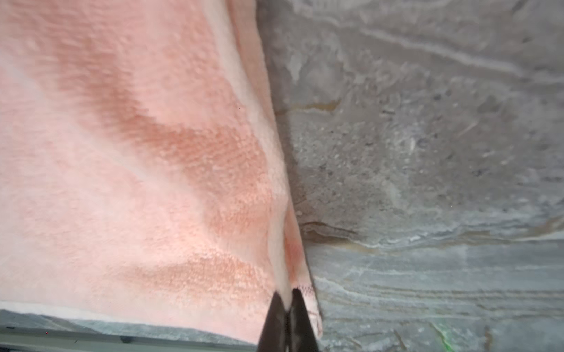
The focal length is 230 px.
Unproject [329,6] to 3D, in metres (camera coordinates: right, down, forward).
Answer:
(0.013, -0.045, 0.064)

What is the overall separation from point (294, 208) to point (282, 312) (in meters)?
0.038

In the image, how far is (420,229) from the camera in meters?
0.094

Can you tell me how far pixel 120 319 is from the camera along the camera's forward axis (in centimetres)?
17.7

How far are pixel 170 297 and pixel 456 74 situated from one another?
6.49 inches

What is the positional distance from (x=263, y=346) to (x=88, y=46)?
0.315 feet

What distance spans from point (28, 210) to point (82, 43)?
9.0 cm

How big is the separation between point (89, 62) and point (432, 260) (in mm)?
144

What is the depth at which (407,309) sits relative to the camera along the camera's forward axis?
119 millimetres

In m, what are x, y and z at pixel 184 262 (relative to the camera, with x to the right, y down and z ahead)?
(-0.049, 0.041, 0.119)

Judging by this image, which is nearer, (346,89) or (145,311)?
(346,89)

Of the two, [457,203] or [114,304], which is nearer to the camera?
[457,203]

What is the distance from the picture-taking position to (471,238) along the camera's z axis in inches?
3.61

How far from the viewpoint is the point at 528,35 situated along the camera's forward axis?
0.192 ft

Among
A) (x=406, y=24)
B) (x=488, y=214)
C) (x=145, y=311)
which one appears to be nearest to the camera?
(x=406, y=24)

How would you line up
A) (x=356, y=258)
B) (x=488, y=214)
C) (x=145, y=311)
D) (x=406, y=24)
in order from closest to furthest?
(x=406, y=24) < (x=488, y=214) < (x=356, y=258) < (x=145, y=311)

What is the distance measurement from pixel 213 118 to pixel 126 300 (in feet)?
0.438

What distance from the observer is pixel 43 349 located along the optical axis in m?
0.280

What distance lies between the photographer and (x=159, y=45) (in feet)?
0.227

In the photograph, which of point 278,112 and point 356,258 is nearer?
point 278,112

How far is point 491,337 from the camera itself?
0.117 meters

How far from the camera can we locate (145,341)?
227mm

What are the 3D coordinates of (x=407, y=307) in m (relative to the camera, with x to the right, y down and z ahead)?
(0.064, 0.063, 0.118)
